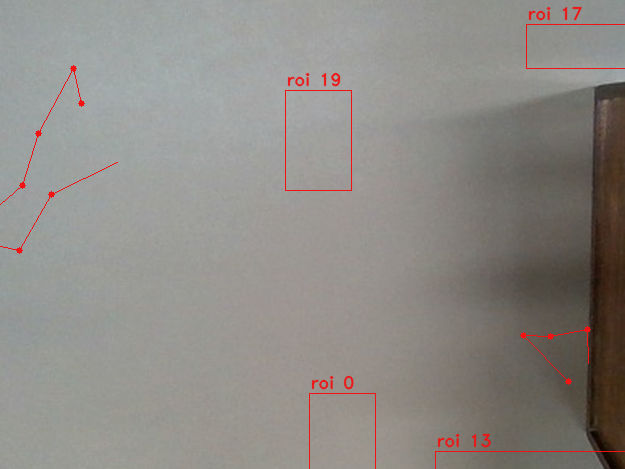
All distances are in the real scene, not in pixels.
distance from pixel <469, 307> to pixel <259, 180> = 9.3 inches
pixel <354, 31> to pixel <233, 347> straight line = 12.8 inches
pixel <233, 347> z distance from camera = 25.2 inches
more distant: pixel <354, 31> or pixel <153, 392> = pixel <153, 392>
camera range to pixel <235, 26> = 22.9 inches
